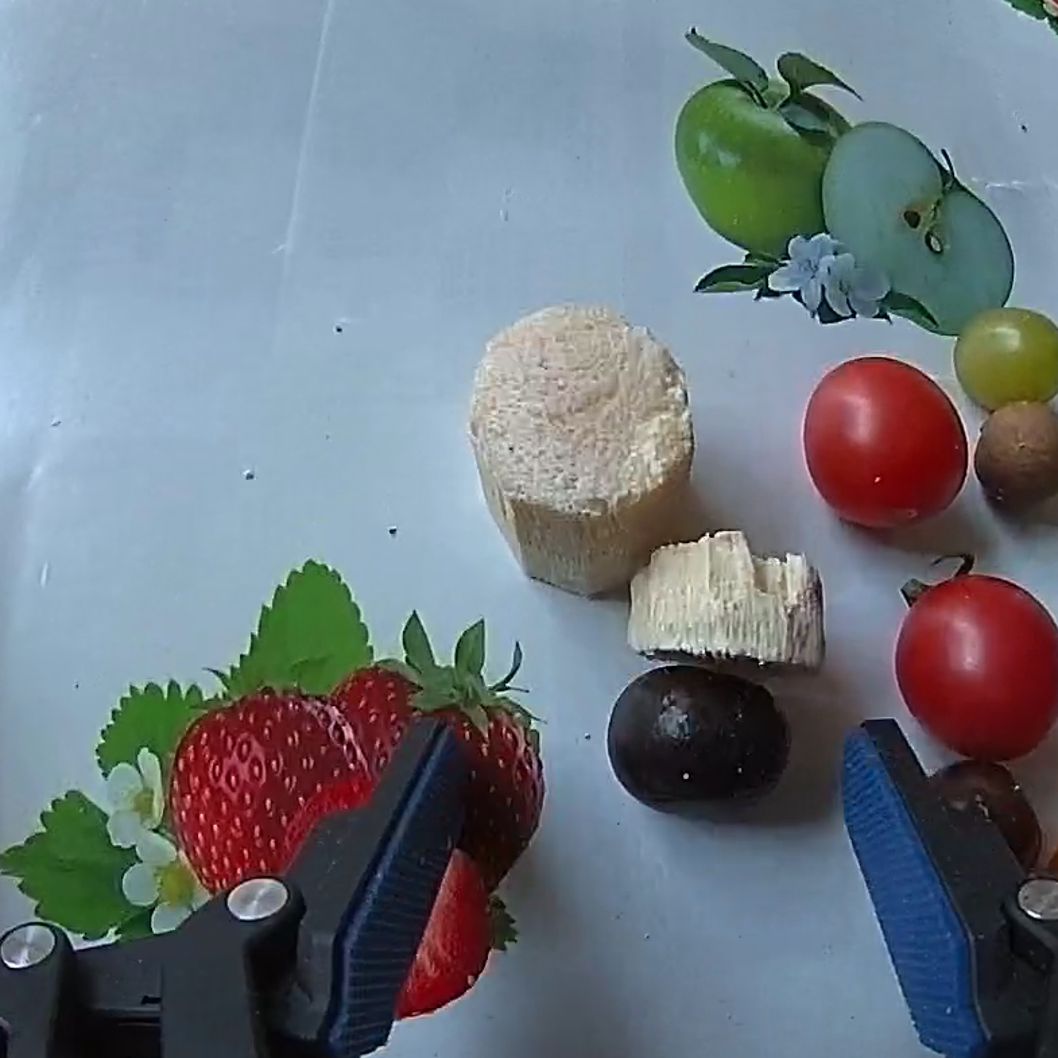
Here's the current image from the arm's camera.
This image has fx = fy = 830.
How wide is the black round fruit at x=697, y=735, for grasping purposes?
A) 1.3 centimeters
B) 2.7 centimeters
B
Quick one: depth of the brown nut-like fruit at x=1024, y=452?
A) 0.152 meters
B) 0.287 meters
A
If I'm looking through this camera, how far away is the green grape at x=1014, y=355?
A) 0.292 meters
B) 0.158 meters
B
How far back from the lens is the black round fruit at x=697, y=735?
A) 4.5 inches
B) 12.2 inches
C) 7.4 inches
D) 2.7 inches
A
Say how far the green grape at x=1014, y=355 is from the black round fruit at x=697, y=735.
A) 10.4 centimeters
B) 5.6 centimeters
A
